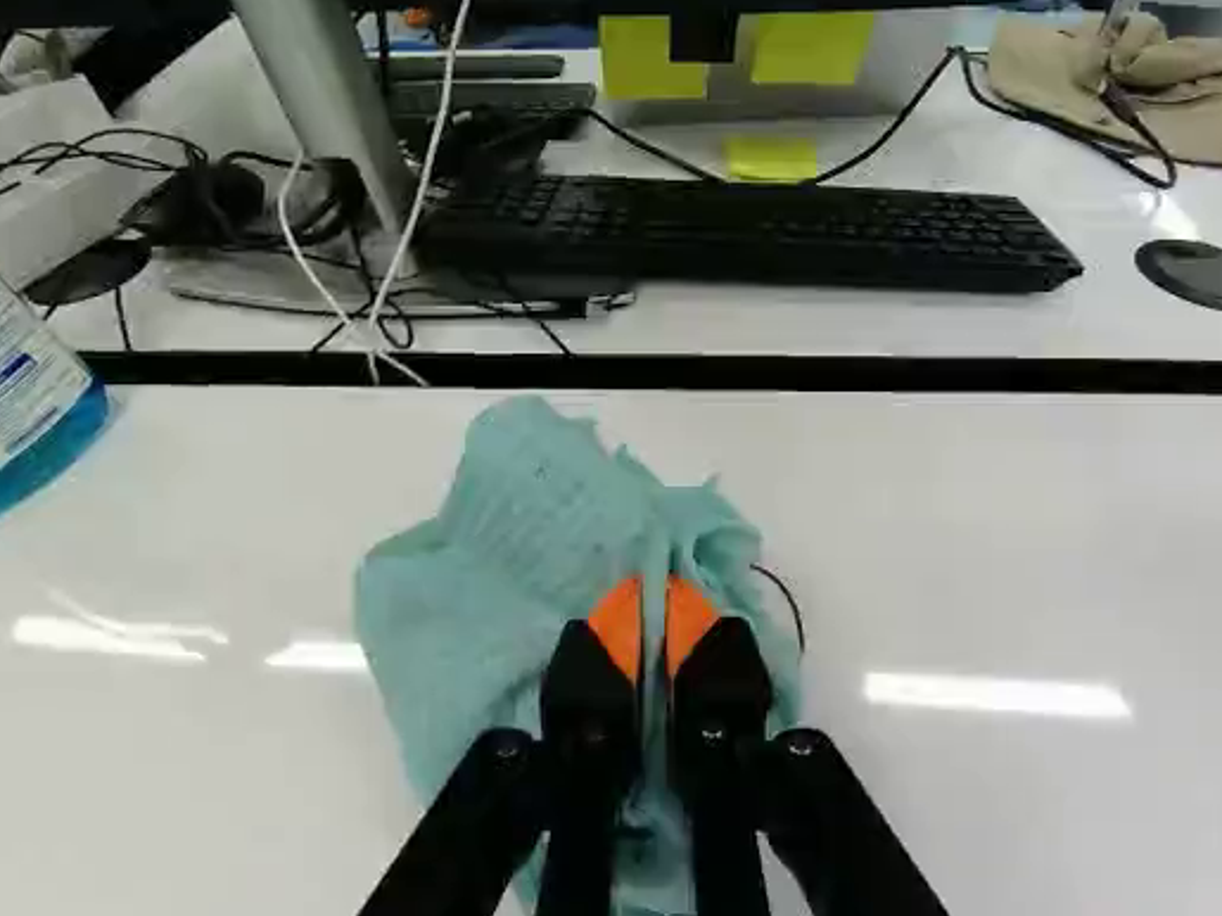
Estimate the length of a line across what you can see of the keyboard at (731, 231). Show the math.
Real size ~ 43.4 cm
Edge pixels: (424, 219), (1066, 246)
Size in pixels = sqrt((1066 - 424)**2 + (246 - 219)**2) = 643 px
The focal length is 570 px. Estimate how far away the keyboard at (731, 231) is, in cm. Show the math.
Distance from the camera = focal length * real size / size in pixels = 570 * 43.4 / 643 = 38.5 cm
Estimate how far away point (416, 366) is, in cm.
36.2
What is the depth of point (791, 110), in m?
0.559
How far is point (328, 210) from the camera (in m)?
0.341
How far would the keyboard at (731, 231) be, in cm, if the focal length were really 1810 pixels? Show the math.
Distance from the camera = focal length * real size / size in pixels = 1810 * 43.4 / 643 = 122.2 cm
